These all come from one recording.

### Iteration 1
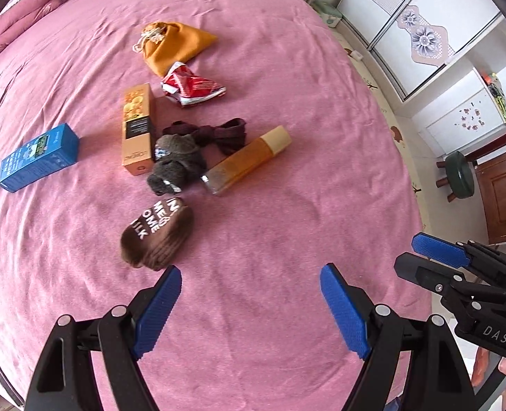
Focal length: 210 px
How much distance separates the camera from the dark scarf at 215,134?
Around 24.7 centimetres.

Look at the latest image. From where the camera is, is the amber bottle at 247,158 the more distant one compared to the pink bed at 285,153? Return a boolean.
False

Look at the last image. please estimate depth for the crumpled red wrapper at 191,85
Around 24.7 centimetres.


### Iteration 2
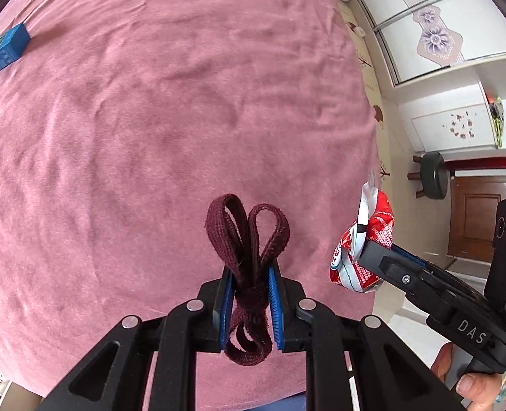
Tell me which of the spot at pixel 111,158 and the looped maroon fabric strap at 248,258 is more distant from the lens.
The spot at pixel 111,158.

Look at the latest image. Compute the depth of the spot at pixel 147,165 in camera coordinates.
Around 17.0 centimetres.

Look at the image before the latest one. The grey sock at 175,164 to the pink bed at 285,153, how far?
Around 14.3 centimetres.

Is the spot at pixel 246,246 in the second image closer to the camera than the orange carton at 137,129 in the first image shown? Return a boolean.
True

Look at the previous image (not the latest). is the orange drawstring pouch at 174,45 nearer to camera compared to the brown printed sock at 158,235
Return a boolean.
False

